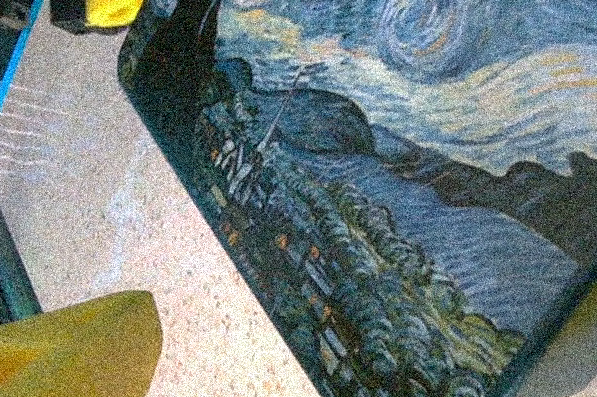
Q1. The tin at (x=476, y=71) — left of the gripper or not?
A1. Nope.

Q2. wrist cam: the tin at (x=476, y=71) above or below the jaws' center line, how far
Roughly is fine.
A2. Should be 4 cm up.

